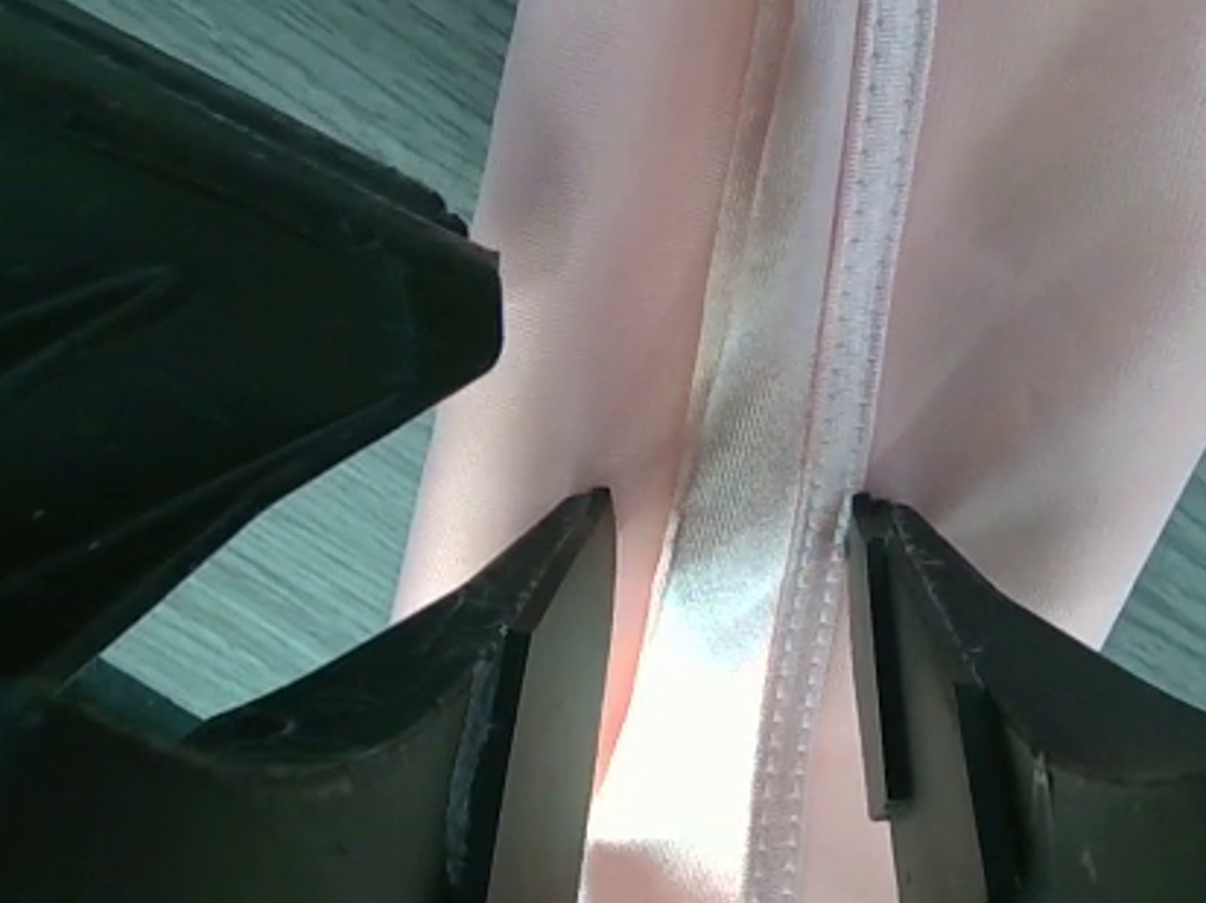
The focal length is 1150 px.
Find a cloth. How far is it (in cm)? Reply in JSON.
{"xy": [968, 27], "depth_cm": 12.1}
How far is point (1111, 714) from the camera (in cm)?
7.8
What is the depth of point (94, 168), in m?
0.07
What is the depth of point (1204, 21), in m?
0.12
